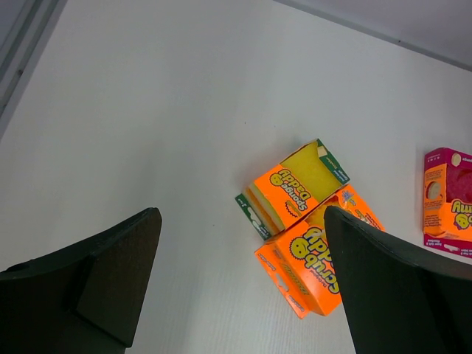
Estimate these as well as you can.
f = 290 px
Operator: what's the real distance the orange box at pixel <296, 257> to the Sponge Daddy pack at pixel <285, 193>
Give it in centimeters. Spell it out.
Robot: Eight centimetres
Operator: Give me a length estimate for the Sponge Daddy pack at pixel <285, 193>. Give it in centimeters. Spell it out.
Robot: Fourteen centimetres
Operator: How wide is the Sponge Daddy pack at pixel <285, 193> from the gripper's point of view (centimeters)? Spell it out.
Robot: Seven centimetres
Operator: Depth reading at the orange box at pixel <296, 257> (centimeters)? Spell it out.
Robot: Thirty-four centimetres
